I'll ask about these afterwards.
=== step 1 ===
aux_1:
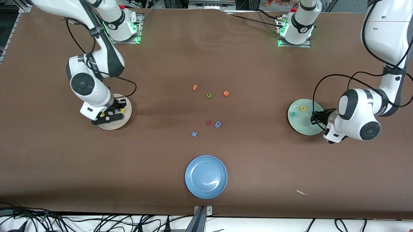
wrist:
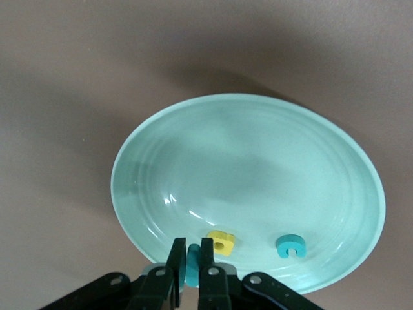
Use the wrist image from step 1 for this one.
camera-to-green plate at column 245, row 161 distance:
7.2 in
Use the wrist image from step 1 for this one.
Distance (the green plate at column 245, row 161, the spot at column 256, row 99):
2.1 in
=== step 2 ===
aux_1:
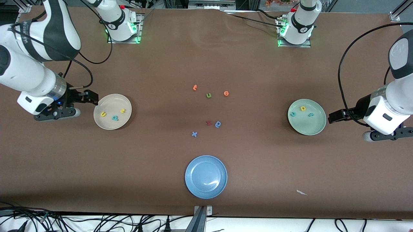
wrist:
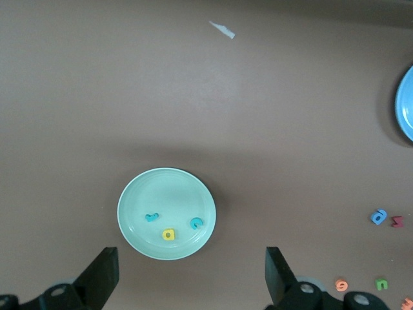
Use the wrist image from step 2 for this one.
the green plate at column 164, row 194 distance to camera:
20.4 in
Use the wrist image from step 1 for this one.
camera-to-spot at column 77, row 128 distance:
7.9 in
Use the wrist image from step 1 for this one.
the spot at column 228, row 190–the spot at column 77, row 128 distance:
5.2 in
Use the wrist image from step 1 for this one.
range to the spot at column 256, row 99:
5.7 in
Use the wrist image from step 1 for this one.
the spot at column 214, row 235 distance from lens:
8.8 in
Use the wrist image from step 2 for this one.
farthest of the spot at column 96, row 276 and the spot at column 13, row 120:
the spot at column 13, row 120
